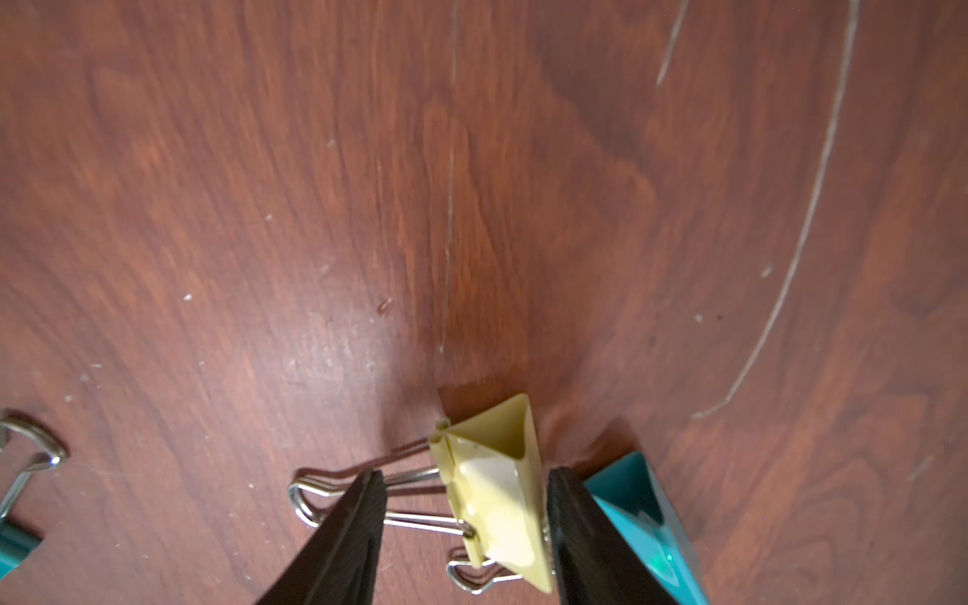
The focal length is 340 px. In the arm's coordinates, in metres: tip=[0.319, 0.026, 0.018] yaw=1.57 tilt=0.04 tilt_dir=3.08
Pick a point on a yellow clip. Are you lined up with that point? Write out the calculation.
Yellow clip: at (498, 498)
Where the gripper would land: (471, 491)
Error right in the image ≈ 0.007 m
Error up in the image ≈ 0.006 m, after correcting for the viewing angle (in raw pixels, the point is below the landing spot)
Image right, in the arm's axes = (cos(yaw), sin(yaw)) = (cos(1.57), sin(1.57)) = (0.001, 1.000)
Image up, in the arm's axes = (-sin(yaw), cos(yaw)) = (-1.000, 0.001)
Move = error right × image right + error up × image up = 0.007 × (0.001, 1.000) + 0.006 × (-1.000, 0.001) = (-0.006, 0.007) m
Goal = tip + move = (0.319, 0.026) + (-0.006, 0.007) = (0.313, 0.033) m
Length of the move = √((-0.006)² + 0.007²) = 0.009 m
Lined up (within 0.02 m)? 0.009 < 0.02, so yes
